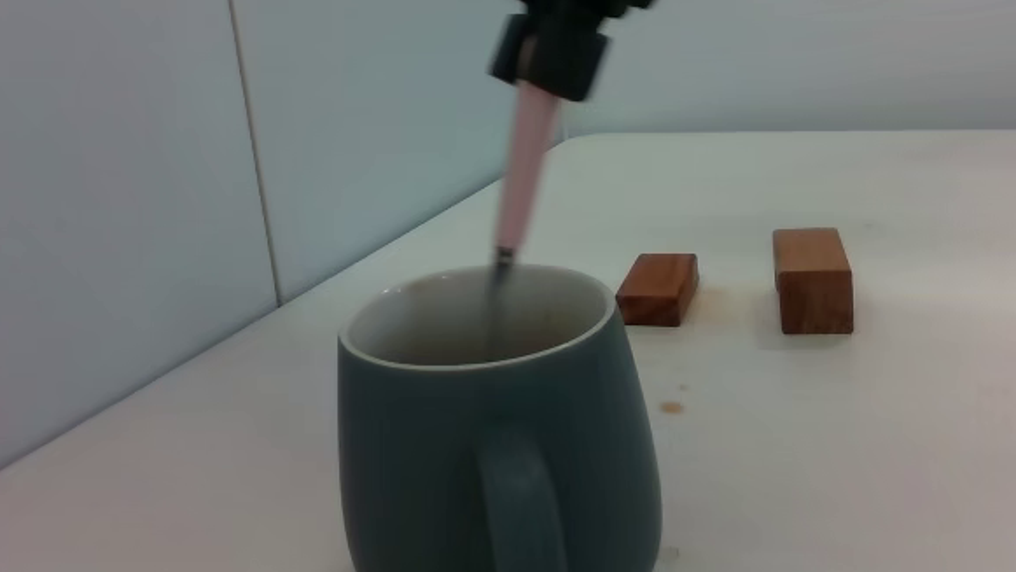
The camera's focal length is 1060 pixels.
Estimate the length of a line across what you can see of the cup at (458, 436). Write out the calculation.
Real size ≈ 8.4 cm
Edges: (339, 439), (648, 432)
Apparent size = √((648 − 339)² + (439 − 432)²) = 309 px
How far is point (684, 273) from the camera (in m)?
0.51
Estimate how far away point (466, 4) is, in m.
0.75
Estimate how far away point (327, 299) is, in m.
0.59
